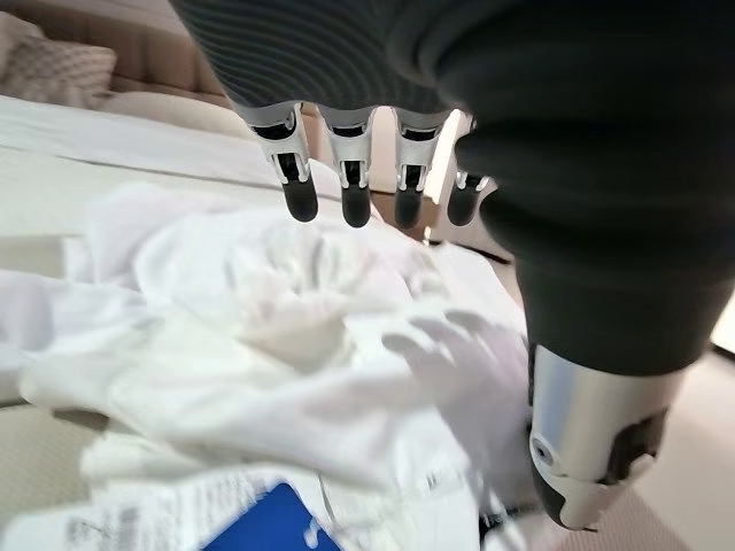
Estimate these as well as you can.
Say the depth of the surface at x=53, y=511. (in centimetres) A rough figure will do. 11 centimetres
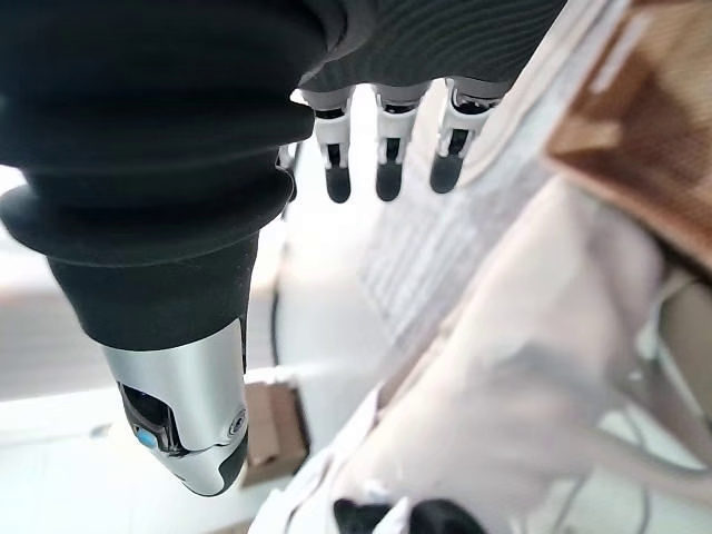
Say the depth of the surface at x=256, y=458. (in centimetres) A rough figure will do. 180 centimetres
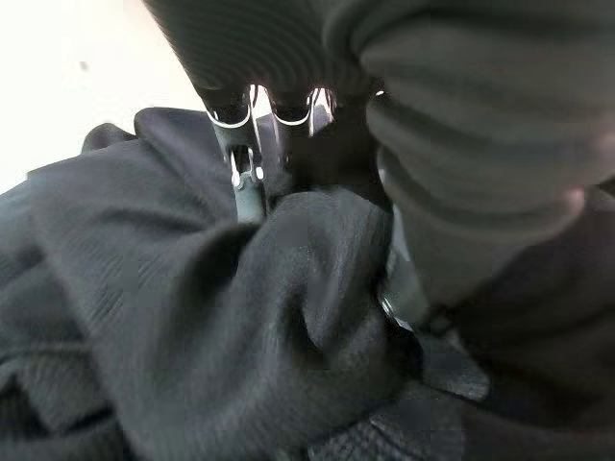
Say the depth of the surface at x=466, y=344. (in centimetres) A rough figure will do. 9 centimetres
